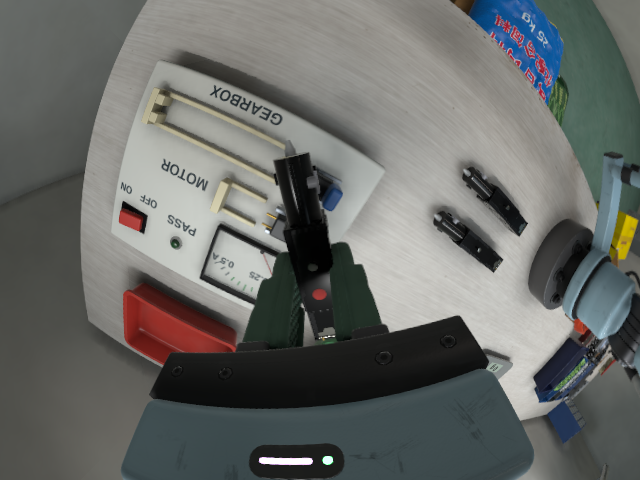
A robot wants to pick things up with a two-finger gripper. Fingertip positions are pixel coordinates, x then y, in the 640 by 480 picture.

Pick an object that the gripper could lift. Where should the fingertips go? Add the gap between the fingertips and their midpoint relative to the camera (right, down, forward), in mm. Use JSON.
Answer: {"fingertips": [[456, 254], [477, 225]], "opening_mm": 45, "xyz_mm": [180, 0, 262]}

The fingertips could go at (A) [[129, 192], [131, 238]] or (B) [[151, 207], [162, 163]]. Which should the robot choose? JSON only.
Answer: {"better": "A", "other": "misses"}

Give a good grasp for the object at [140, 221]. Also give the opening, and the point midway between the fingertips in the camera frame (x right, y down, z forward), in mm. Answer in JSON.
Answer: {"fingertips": [[130, 232], [134, 201]], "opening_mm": 38, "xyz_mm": [-197, -24, 205]}

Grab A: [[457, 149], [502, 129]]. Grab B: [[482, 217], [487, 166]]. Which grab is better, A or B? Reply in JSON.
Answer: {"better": "B", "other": "misses"}

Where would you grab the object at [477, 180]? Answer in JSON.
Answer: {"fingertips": [[484, 216], [503, 186]]}

